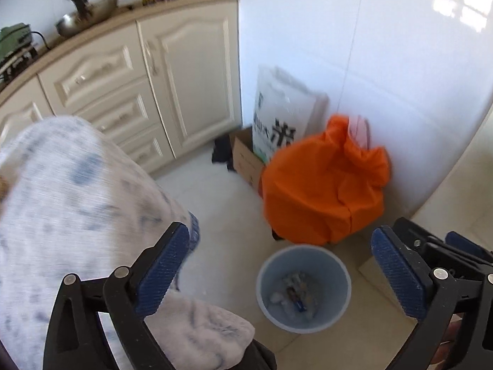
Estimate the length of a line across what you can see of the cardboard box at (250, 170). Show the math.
Physical size ≈ 28.6 cm
Edges: (237, 131), (258, 193)
Size in pixels = √((258 - 237)² + (193 - 131)²) = 65 px
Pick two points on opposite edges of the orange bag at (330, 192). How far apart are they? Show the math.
Physical size ≈ 28.5 cm
Edges: (298, 141), (355, 231)
Size in pixels = √((355 - 298)² + (231 - 141)²) = 107 px
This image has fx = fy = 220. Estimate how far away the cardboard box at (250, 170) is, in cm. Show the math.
Depth = focal length · physical size / size in pixels = 220 · 28.6 / 65 = 96.8 cm
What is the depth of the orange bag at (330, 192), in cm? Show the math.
Depth = focal length · physical size / size in pixels = 220 · 28.5 / 107 = 58.6 cm
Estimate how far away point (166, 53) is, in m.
0.66
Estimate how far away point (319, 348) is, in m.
0.56
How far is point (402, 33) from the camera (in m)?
0.39
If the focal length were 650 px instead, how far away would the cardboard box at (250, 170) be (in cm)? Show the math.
Depth = focal length · physical size / size in pixels = 650 · 28.6 / 65 = 286.0 cm
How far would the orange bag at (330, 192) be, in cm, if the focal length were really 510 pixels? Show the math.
Depth = focal length · physical size / size in pixels = 510 · 28.5 / 107 = 135.8 cm
